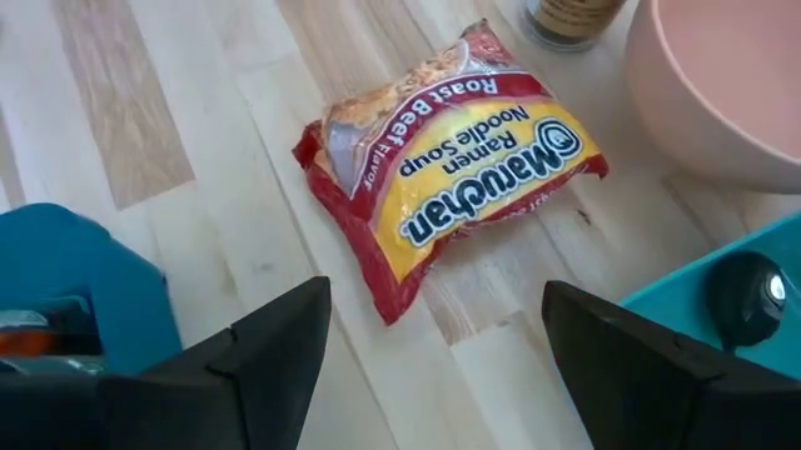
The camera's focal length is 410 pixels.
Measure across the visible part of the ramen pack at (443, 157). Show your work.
Actual size ~ 12.2 cm
Edges: (342, 228), (543, 88)
Apparent size = sqrt((543 - 342)**2 + (228 - 88)**2) = 245 px
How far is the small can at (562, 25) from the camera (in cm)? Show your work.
Actual size ~ 4.5 cm
Edges: (528, 25), (607, 25)
Apparent size = 607 - 528 = 79 px
Depth = focal length * actual size / apparent size = 410 * 4.5 / 79 = 23.4 cm
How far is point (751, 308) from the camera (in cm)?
19.5
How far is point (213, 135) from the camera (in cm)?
24.1
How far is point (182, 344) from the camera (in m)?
0.206
